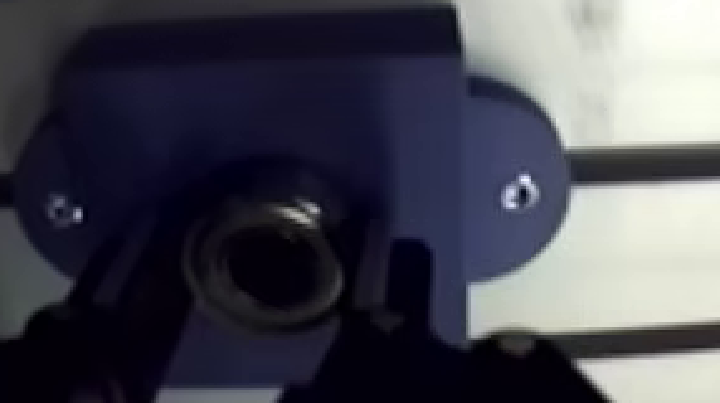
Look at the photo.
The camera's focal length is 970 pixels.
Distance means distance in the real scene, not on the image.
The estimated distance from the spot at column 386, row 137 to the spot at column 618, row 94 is 5.3 cm.
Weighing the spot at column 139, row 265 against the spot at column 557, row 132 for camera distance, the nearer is the spot at column 139, row 265.
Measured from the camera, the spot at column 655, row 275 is 21.7 cm away.
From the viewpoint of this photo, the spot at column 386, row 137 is 17.3 cm away.
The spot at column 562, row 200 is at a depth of 19.5 cm.
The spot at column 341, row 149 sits 17.5 cm from the camera.
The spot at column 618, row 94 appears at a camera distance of 19.3 cm.
